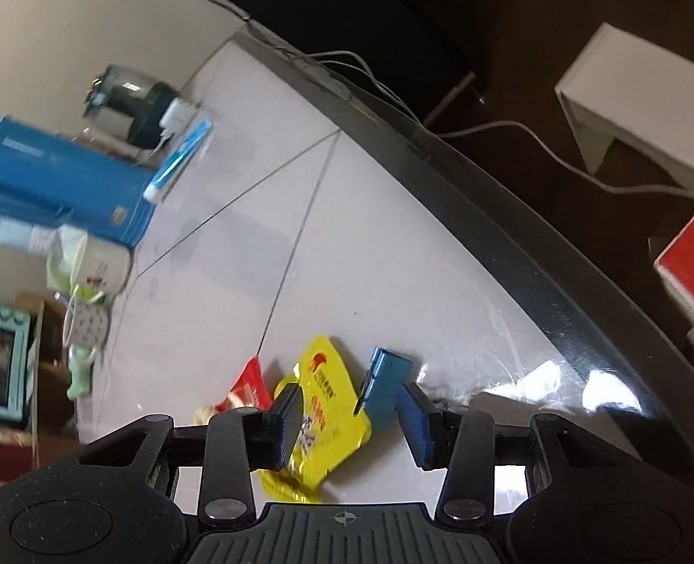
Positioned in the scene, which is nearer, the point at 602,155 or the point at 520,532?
the point at 520,532

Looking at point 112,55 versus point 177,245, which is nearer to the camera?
point 177,245

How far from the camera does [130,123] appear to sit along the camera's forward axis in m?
0.61

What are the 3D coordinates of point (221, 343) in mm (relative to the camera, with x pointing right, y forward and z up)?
(-113, 350, -54)

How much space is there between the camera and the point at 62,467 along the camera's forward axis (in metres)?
0.06

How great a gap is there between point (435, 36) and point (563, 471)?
1.10 meters

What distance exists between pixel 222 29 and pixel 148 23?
0.711 ft

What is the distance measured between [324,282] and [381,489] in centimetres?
14.2

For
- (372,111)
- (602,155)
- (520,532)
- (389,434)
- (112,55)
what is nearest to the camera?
(520,532)

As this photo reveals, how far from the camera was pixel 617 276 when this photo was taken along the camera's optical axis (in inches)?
28.88

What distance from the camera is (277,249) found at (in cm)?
32.8

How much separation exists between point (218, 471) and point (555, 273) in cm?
17.6

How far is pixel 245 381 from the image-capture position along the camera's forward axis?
281 millimetres

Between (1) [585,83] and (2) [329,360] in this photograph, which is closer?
(2) [329,360]

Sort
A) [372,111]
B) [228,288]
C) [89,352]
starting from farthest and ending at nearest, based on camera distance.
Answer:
[89,352], [228,288], [372,111]

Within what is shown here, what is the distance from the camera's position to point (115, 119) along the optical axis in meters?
0.59

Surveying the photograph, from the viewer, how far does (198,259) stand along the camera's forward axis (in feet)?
1.37

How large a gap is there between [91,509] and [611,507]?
0.279ft

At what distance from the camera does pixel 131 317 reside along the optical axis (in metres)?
0.52

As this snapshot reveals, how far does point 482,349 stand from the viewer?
197 millimetres

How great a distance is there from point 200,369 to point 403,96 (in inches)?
36.30

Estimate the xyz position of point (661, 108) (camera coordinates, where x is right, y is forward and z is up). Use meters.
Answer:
(0.538, 0.496, 0.303)

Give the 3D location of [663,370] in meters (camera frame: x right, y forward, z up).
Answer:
(0.141, 0.138, -0.038)
